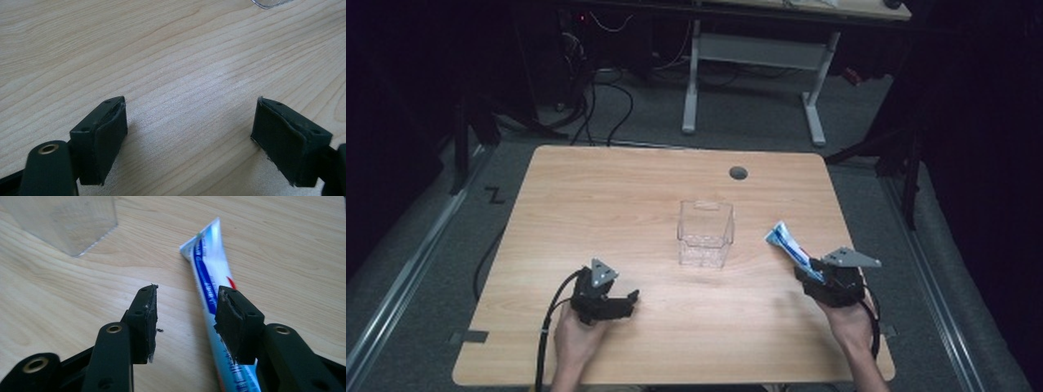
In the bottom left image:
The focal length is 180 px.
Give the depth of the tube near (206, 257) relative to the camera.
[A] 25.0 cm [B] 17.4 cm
[B]
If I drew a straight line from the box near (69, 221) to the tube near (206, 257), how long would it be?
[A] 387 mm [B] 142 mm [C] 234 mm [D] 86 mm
[B]
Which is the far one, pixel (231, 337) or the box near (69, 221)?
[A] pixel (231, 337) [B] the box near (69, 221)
[B]
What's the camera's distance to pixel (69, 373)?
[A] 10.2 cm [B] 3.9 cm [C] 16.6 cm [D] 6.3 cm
[D]
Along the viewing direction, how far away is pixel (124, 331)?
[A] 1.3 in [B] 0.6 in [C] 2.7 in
[C]
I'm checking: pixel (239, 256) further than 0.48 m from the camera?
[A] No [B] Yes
[A]
